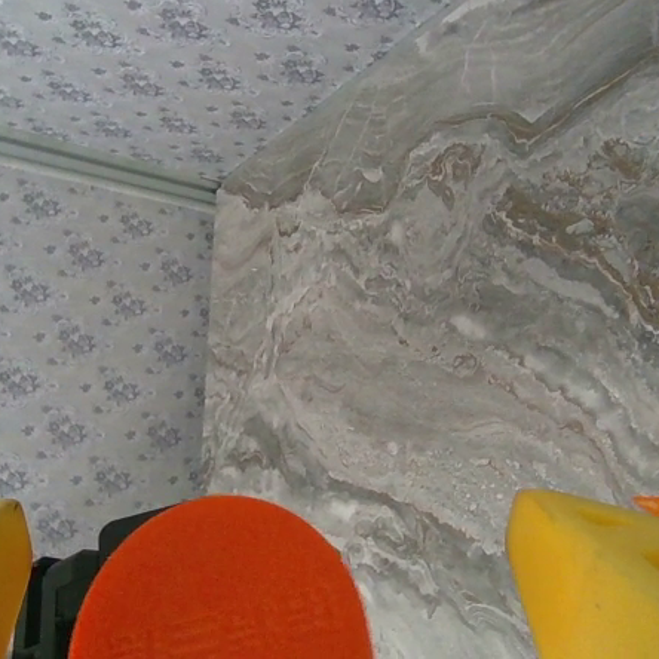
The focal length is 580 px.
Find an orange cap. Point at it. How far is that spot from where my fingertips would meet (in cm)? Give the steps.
Where the fingertips would meet: pixel (268, 523), depth ≈ 9.3 cm
Orange cap: pixel (224, 578), depth ≈ 10.1 cm
Ahead = object depth − fingertip depth = 10.1 − 9.3 = 0.8 cm
Right of the fingertips ≈ -0.8 cm
Down from the fingertips ≈ 1.3 cm
Total distance = √(ahead² + right² + down²) = √(0.8² + (-0.8)² + 1.3²) = 1.7 cm
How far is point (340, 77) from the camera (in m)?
0.594
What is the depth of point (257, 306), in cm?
67.1
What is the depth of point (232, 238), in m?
0.759
